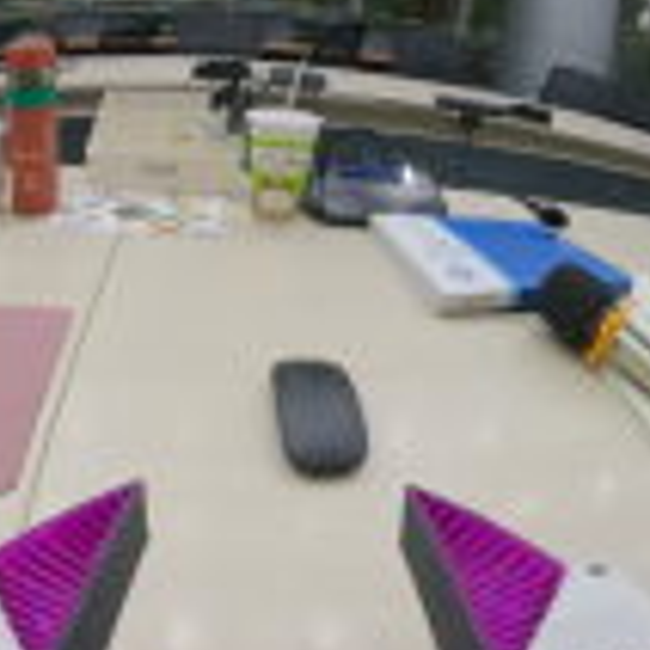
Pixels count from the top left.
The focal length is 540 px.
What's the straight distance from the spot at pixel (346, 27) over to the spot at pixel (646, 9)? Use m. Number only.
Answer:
5.396
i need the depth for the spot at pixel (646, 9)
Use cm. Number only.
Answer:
512.4
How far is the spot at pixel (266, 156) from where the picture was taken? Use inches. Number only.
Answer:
23.6
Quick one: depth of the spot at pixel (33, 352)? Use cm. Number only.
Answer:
38.3
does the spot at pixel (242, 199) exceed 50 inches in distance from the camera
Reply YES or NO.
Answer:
NO.
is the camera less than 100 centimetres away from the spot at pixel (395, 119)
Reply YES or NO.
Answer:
NO.
